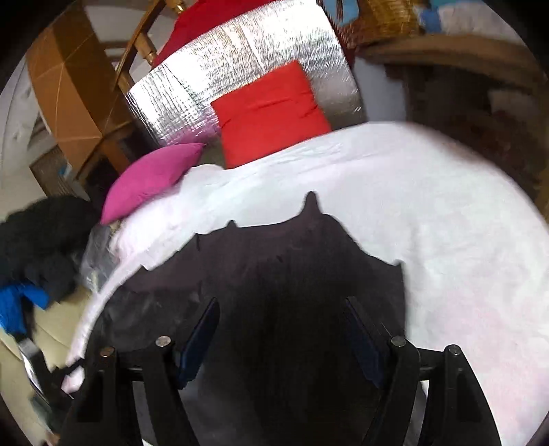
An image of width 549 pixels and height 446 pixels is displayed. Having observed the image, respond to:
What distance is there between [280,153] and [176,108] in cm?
63.2

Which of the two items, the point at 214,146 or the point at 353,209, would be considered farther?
the point at 214,146

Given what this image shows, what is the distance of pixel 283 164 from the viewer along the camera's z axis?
0.51m

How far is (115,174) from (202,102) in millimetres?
555

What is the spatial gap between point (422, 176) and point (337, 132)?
35.9 centimetres

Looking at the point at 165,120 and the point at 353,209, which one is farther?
the point at 165,120

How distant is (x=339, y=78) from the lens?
642 mm

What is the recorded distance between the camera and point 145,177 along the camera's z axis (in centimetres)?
56.2

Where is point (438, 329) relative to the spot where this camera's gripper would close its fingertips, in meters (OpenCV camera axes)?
(0.152, 0.048, 0.016)

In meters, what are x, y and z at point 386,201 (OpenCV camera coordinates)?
(0.160, -0.058, 0.281)

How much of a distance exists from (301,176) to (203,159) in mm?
619

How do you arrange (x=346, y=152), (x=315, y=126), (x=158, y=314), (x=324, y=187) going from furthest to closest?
(x=315, y=126) > (x=346, y=152) > (x=324, y=187) > (x=158, y=314)

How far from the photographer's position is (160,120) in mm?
802

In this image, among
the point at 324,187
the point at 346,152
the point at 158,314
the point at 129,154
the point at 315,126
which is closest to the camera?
the point at 158,314

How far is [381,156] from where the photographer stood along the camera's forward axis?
0.37m

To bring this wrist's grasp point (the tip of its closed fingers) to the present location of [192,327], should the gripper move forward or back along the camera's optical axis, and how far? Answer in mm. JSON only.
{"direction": "back", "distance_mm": 44}

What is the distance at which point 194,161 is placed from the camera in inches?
28.29

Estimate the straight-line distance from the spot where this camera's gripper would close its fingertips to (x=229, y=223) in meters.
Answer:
0.28

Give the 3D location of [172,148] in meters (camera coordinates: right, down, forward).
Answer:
(-0.405, -0.355, 0.681)

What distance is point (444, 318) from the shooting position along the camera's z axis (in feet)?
0.48

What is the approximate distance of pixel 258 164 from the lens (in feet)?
1.90

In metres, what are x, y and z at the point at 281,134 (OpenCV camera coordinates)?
(0.011, -0.360, 0.648)

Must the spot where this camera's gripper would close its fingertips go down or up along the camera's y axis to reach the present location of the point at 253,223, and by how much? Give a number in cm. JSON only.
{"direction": "up", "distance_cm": 6.8}

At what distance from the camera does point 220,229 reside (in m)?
0.39

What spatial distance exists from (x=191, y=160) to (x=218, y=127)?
11.23 inches

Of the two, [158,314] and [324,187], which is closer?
[158,314]

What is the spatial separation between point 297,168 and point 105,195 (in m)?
0.91
